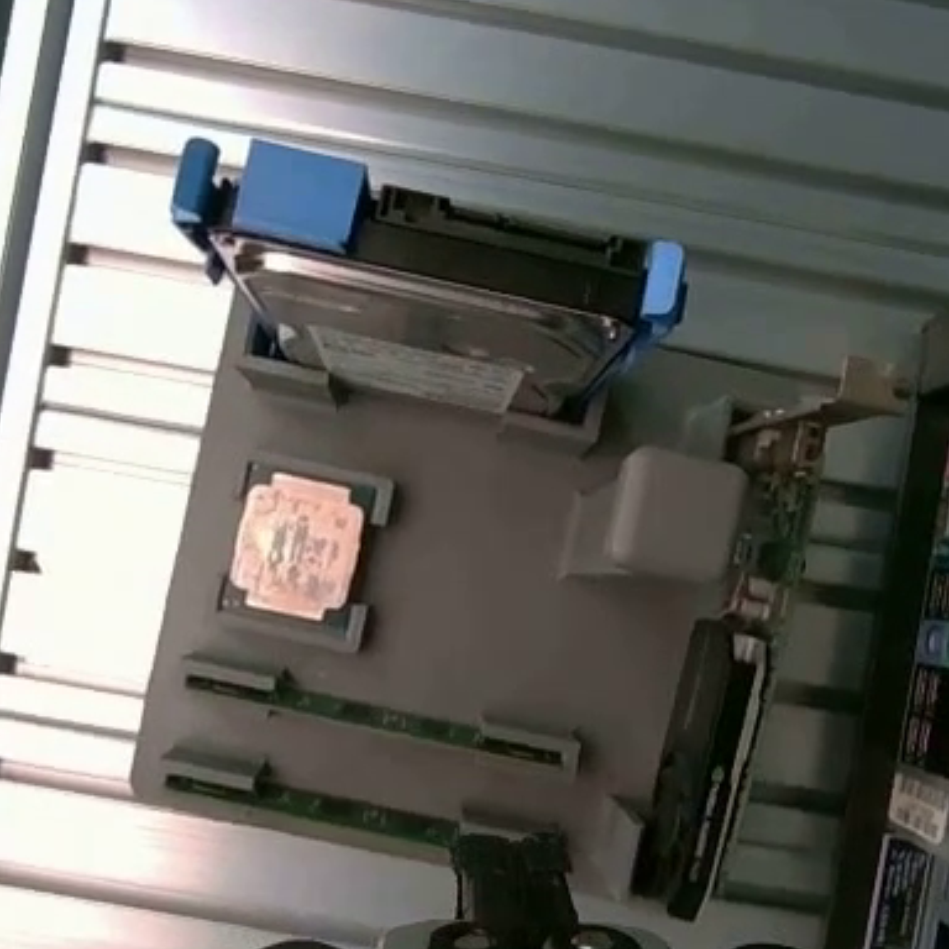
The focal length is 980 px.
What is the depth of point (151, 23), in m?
0.37
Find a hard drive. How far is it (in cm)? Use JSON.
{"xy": [409, 292], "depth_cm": 22.2}
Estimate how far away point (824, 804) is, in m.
0.37
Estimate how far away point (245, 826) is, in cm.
36.7
